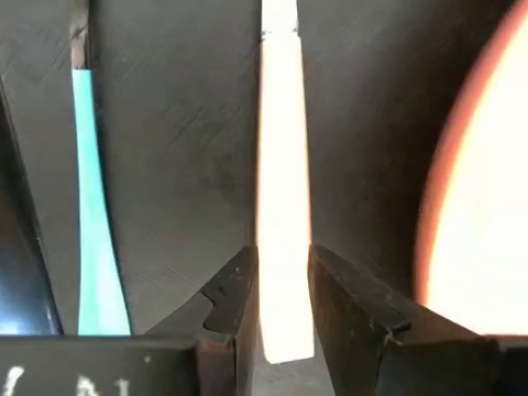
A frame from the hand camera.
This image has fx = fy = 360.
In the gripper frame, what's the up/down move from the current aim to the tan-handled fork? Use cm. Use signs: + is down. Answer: -2.7
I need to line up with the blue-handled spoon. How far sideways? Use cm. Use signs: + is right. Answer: -6.2
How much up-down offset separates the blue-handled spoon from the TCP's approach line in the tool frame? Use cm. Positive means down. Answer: -1.6
